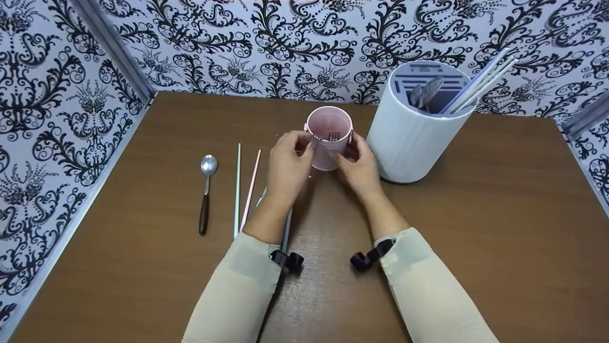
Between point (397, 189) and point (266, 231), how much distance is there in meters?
0.322

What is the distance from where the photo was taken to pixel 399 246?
16.31 inches

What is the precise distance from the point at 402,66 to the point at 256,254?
41.1 centimetres

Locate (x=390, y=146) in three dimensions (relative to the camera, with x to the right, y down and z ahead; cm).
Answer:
(17.0, -4.3, 48.2)

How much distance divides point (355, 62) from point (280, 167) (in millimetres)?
336

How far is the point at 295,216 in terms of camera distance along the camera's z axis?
0.530m

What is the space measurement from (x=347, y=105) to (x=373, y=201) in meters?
0.337

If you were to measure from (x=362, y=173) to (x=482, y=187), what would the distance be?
0.948 feet

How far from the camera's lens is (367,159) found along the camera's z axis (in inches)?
19.38

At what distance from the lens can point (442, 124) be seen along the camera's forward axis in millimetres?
394

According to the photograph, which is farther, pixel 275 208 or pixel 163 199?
pixel 163 199

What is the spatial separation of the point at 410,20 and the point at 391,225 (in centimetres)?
39.3

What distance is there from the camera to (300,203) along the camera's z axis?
54.6cm

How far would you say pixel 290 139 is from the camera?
43.5 cm

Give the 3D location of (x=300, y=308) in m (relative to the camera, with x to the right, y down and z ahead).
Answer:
(-0.005, 0.241, 0.434)

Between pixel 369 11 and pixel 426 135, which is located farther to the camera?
pixel 369 11

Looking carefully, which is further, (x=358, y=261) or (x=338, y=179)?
(x=338, y=179)

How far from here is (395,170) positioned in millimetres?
516

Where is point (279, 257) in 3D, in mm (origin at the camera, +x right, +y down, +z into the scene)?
(-38, 142, 400)

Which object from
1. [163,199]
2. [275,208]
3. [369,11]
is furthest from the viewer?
[163,199]

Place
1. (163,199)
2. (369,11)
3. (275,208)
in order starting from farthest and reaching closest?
1. (163,199)
2. (369,11)
3. (275,208)

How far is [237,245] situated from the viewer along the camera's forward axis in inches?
15.15

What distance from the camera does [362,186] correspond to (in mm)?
476
